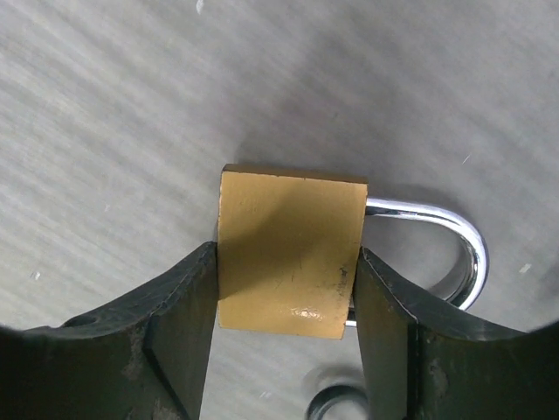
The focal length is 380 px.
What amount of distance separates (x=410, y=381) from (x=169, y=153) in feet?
0.36

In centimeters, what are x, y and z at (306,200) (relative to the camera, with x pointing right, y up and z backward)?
(0.9, 0.3, -12.9)

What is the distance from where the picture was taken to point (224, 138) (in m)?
0.14

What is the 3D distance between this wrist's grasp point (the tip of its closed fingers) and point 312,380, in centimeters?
7.0

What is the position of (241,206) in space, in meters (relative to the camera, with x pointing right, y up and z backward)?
(-0.013, 0.001, -0.132)

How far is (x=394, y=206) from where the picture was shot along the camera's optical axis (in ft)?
0.46

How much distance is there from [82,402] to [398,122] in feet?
0.39

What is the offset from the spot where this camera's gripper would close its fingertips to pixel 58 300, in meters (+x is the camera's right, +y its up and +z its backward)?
(-0.102, -0.023, -0.023)

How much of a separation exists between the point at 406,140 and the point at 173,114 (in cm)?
8.4

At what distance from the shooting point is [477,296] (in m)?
0.15

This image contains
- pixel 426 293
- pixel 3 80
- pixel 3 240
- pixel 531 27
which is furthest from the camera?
pixel 3 240

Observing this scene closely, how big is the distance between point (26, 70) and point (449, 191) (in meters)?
0.16

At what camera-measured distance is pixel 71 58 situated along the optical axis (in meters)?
0.13

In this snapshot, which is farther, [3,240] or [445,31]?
[3,240]

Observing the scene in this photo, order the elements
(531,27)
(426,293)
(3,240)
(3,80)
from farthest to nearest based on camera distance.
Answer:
(3,240), (3,80), (531,27), (426,293)

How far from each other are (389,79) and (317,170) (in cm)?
4.0

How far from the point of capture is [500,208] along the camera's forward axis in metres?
0.14

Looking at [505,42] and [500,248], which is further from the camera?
[500,248]

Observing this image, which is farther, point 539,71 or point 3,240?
point 3,240

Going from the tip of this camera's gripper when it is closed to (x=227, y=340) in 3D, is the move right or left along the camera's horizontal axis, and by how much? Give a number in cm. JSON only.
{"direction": "left", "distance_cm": 2.6}

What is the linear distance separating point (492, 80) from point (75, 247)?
6.75 inches

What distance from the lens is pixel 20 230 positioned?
16.0 centimetres

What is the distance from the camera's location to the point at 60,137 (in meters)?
0.14

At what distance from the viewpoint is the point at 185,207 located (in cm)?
15.0

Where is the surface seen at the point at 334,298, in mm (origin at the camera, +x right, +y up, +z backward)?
(20, -33, -138)

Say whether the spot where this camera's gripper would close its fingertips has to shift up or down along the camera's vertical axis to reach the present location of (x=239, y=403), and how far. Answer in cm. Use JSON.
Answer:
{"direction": "down", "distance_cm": 7.9}

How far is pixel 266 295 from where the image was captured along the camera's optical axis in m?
0.14
